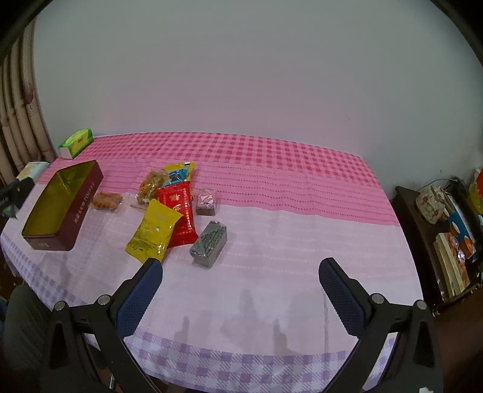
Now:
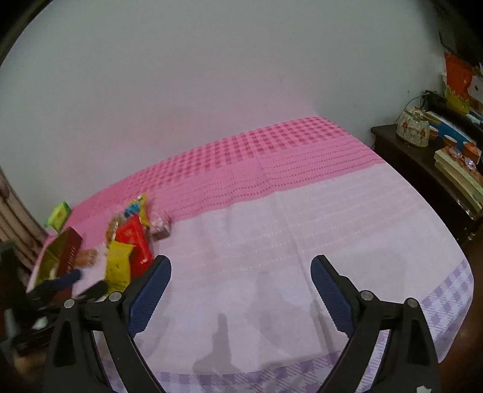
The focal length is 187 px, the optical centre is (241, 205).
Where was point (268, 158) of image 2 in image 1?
[314, 180]
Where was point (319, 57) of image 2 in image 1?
[387, 111]
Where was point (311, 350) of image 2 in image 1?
[313, 348]
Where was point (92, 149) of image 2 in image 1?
[144, 90]
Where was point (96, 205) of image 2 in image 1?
[125, 147]
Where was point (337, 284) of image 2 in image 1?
on the gripper
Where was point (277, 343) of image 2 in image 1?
[292, 337]
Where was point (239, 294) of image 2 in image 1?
[273, 290]
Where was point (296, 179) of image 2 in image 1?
[333, 211]
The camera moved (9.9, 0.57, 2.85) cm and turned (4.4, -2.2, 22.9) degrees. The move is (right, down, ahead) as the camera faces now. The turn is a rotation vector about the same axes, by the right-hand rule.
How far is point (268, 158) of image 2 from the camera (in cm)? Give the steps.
In image 1: (314, 180)
Lens distortion: too large to triangulate
Depth by eye ≈ 37.9 cm
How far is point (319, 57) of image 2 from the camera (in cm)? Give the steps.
In image 1: (387, 111)
Lens distortion: too large to triangulate
Depth by eye ≈ 37.8 cm
